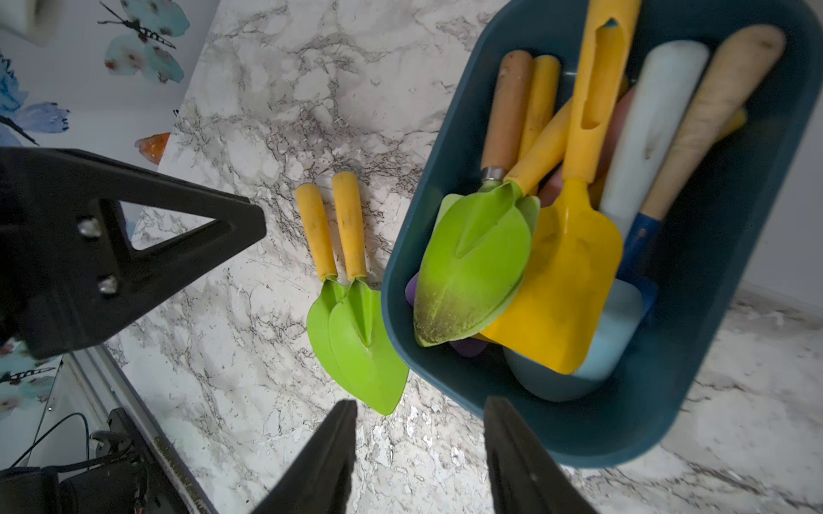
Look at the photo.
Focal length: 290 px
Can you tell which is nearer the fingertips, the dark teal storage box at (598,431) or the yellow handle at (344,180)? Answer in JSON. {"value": "dark teal storage box"}
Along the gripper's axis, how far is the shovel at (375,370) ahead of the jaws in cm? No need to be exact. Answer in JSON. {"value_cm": 11}
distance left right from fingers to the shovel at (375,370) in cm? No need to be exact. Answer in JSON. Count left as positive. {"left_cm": 3}
